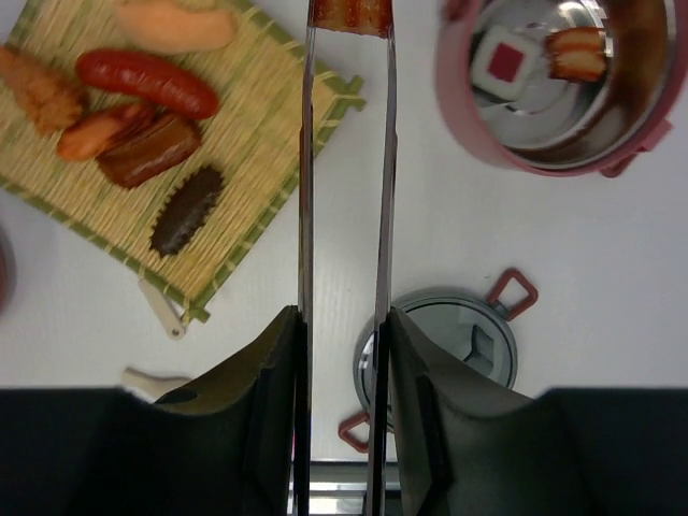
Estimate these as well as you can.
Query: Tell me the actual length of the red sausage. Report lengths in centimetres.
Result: about 9.1 centimeters
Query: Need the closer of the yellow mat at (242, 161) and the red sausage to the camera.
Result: the red sausage
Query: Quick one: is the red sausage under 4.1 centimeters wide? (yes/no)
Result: yes
